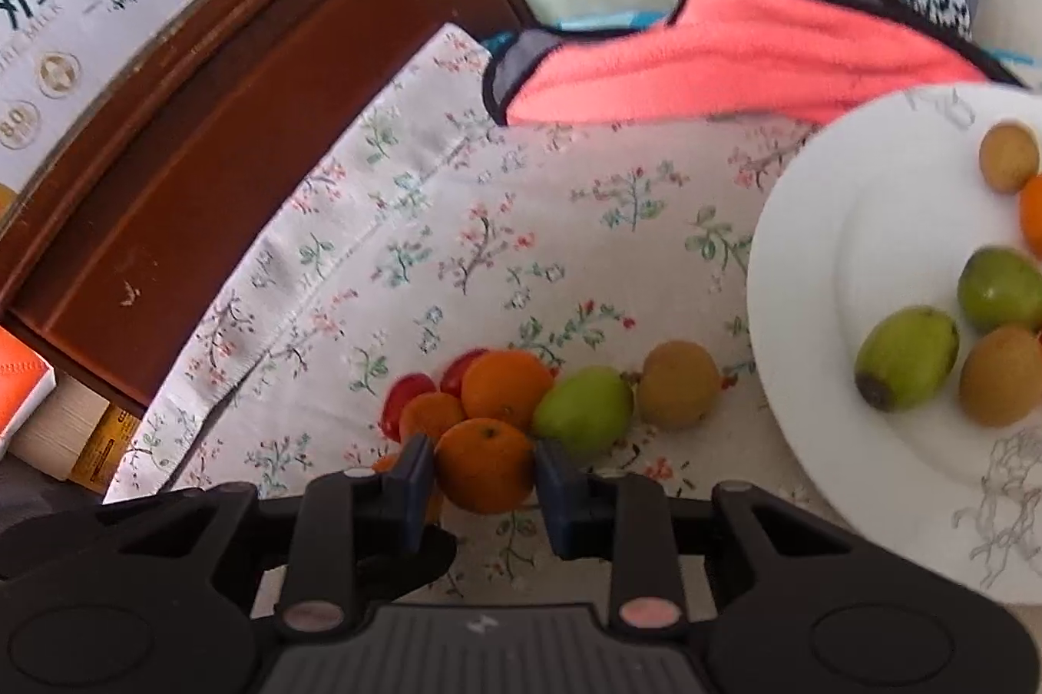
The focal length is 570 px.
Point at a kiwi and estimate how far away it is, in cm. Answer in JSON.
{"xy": [678, 388], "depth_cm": 16.8}
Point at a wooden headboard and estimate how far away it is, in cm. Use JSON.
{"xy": [114, 256], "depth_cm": 30.9}
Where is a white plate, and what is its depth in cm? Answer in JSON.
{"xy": [874, 221], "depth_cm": 17.3}
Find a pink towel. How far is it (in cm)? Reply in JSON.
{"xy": [746, 44], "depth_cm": 23.4}
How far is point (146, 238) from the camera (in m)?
0.320
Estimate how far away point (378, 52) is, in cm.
37.7
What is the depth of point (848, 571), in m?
0.057
